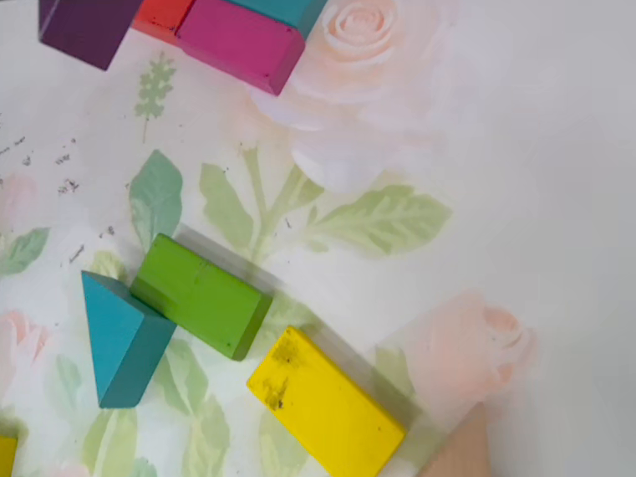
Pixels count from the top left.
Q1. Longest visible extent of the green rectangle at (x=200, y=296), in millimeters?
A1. 61 millimetres.

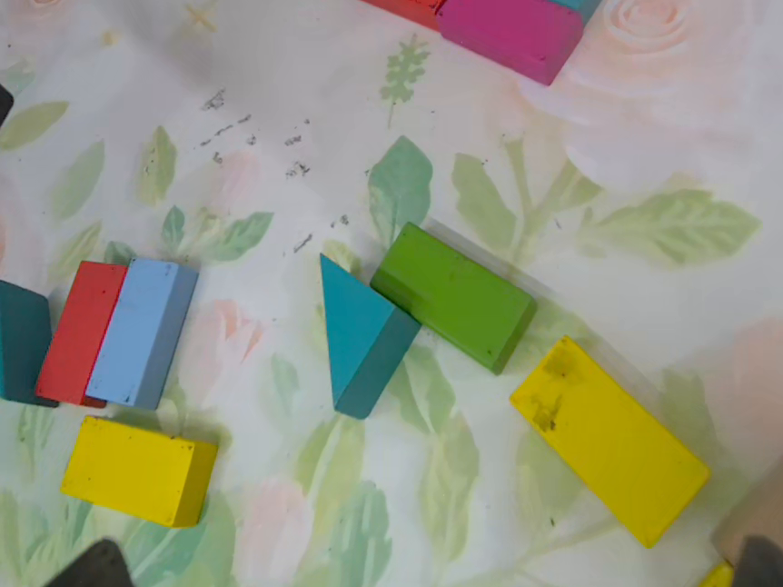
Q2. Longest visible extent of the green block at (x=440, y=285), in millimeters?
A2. 60 millimetres.

